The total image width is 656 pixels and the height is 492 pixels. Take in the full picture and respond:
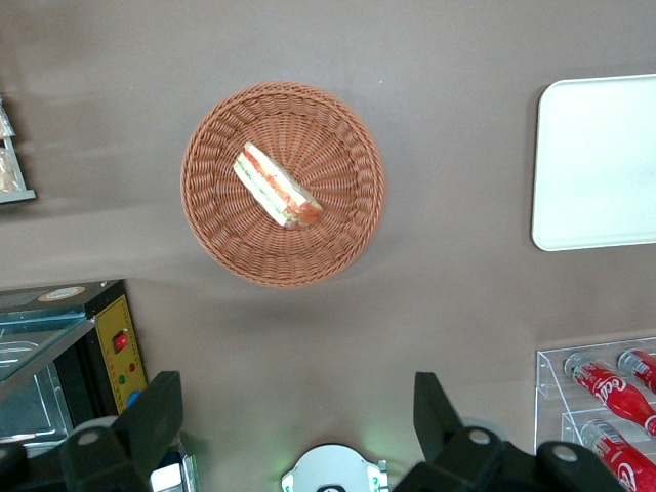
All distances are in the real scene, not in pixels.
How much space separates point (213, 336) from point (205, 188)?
25.8 cm

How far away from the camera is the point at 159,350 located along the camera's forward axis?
2.253 feet

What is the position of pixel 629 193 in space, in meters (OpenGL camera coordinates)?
(0.487, 0.095, -0.643)

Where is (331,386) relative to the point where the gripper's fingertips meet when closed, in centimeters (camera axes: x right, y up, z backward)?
(1.3, -19.2, -55.3)

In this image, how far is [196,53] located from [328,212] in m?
0.30

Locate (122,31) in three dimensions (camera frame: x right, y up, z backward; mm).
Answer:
(-295, 312, -560)

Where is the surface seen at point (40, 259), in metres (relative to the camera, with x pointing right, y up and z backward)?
(-0.470, -0.014, -0.639)

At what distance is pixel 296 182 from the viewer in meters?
0.56

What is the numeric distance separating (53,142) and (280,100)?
35.2cm

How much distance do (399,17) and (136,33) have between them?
375mm

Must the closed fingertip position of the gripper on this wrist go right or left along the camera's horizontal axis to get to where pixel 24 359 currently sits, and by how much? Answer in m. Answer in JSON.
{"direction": "left", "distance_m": 0.310}

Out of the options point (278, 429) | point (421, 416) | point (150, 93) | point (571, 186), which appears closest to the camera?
point (421, 416)

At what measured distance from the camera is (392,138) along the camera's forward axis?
611mm

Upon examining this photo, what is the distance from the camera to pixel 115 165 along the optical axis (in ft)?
1.99

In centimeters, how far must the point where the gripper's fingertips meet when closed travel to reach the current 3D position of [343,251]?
45.1

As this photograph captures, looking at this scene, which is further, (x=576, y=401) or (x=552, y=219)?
(x=576, y=401)

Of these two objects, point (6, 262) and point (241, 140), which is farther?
point (6, 262)

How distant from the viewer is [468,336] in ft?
2.30

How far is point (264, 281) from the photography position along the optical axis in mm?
601

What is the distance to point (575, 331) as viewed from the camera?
70.6 centimetres

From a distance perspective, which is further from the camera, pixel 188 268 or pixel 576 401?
pixel 576 401

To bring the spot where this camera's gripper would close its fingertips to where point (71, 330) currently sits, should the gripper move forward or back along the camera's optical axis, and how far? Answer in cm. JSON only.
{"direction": "forward", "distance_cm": 33.1}

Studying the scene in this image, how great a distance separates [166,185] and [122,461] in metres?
0.58

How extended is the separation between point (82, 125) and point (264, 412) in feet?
1.84

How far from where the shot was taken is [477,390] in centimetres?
72.9

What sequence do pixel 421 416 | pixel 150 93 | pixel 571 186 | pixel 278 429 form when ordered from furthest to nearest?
pixel 278 429 > pixel 571 186 > pixel 150 93 > pixel 421 416

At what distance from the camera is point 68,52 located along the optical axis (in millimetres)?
564
